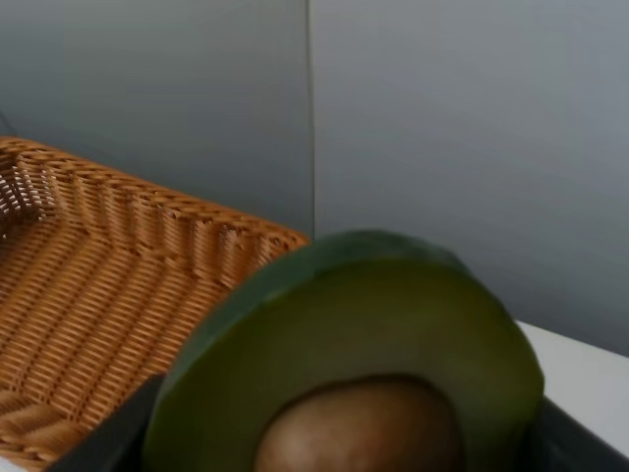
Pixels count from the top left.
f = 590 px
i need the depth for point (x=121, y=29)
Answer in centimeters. 48.1 cm
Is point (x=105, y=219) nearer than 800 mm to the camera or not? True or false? true
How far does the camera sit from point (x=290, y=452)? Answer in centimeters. 8.6 cm
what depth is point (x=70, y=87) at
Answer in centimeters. 56.4 cm
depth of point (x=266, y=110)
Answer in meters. 0.500 m
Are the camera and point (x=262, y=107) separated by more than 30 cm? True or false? true
